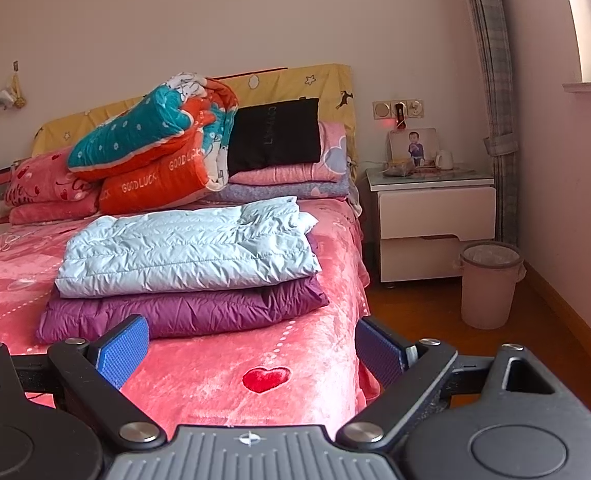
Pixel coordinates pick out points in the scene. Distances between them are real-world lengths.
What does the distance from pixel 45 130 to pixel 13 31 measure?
863 mm

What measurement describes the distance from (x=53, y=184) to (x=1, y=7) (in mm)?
1743

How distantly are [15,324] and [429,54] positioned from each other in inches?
72.73

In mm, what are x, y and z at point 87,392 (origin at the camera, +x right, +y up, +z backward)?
(-41, -31, -64)

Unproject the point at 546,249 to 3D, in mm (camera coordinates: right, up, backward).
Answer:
(993, -44, -1265)

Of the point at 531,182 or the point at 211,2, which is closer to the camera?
the point at 531,182

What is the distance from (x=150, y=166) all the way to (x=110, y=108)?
2.598 feet

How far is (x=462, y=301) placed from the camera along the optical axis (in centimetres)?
126.3

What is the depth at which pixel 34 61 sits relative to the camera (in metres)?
1.831

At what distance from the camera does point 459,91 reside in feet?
5.233

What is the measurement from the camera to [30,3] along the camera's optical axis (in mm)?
1699

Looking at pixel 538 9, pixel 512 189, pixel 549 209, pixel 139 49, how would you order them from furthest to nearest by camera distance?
pixel 139 49
pixel 512 189
pixel 549 209
pixel 538 9

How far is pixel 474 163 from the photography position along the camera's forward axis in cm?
168.9

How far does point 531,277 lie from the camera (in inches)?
54.95

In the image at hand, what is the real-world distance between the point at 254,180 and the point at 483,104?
1.160 metres

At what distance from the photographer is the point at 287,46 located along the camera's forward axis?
165.2 centimetres

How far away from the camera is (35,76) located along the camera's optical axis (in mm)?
1859

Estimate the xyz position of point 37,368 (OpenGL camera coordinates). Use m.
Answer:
(-0.063, -0.033, -0.075)

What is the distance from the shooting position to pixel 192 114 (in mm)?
1308

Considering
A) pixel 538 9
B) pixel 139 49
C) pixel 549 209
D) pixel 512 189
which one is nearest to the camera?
pixel 538 9

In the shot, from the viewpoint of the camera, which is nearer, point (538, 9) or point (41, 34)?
point (538, 9)

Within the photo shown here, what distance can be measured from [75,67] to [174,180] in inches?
50.49

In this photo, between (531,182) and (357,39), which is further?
(357,39)
